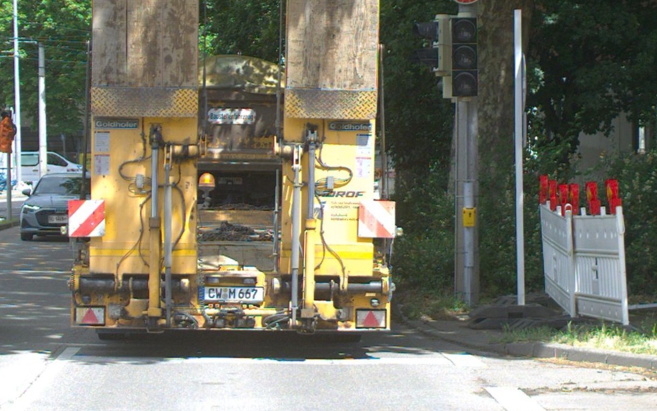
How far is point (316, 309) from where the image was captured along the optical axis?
15123 millimetres

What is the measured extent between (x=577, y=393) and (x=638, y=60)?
12024mm

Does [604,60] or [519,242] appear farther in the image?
[604,60]

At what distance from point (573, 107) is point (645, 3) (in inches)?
127

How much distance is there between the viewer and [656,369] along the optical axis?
14836 millimetres

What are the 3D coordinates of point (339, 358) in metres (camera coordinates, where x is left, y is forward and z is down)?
(-0.09, 15.76, 1.21)

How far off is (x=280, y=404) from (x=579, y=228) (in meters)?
6.62

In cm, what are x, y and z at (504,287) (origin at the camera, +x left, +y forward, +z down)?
(-186, 2105, 86)

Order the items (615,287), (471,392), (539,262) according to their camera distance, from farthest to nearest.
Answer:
(539,262) > (615,287) > (471,392)

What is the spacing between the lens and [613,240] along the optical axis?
17622 mm

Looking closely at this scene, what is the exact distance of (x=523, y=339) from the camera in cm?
1674

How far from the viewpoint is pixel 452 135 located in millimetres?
27924

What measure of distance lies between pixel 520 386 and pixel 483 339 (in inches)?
149

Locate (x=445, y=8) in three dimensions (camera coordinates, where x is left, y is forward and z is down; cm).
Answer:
(-144, 2439, -240)

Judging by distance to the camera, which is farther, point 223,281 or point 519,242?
point 519,242

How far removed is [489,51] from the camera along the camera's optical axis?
66.3 feet

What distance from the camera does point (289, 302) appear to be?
50.2 ft

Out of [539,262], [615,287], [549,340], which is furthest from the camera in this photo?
[539,262]

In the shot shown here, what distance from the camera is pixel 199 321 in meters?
15.4

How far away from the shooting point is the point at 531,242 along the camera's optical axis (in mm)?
20999

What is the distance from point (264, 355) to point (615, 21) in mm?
10336

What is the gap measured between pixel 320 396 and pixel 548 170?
9429 mm

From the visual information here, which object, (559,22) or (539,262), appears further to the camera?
(559,22)
